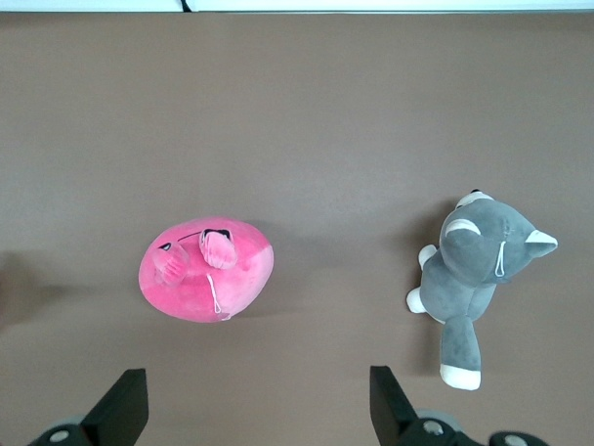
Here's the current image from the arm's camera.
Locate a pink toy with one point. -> <207, 268>
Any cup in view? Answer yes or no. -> No.
